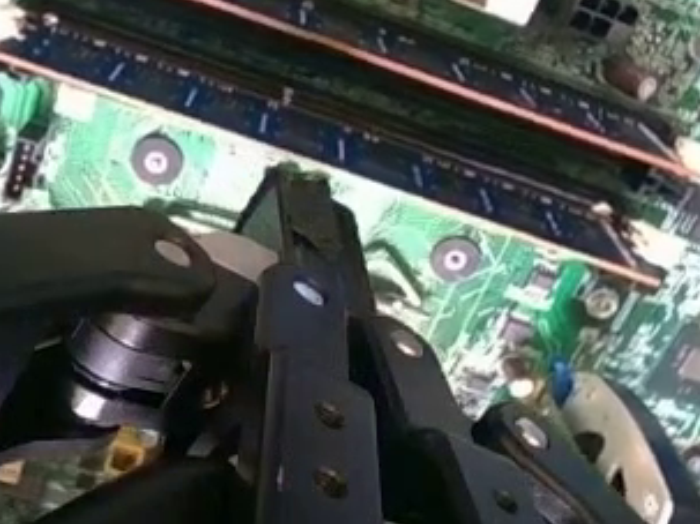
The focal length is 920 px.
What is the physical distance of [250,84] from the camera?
191mm

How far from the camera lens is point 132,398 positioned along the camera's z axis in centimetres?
10.6

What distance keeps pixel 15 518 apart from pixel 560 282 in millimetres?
165

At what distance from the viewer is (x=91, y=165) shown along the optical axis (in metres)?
0.207

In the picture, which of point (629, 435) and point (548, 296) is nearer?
point (629, 435)

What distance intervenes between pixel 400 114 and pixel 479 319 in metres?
0.058

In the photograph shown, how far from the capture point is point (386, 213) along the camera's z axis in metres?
0.217

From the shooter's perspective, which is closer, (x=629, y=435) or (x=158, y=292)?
(x=158, y=292)

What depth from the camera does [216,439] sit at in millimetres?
99

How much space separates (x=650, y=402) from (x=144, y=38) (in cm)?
15.9

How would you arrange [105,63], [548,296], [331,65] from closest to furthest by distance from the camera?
[105,63]
[331,65]
[548,296]

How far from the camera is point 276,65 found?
19.7 cm

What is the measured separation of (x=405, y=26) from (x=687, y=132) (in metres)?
0.070

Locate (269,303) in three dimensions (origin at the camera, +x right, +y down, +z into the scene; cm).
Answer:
(-1.1, 0.5, 11.8)

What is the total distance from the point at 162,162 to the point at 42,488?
4.15 inches

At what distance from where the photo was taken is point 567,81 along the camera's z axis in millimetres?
205

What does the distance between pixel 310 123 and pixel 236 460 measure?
0.110 meters

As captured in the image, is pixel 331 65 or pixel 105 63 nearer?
pixel 105 63

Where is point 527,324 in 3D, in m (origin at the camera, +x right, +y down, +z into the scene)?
(0.044, 0.016, 0.233)

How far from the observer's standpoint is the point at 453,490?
0.303 feet

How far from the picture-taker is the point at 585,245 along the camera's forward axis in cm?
18.9

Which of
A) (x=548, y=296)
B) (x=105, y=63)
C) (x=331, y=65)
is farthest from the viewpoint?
(x=548, y=296)

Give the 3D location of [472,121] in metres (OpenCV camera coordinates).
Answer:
(0.027, -0.031, 0.205)
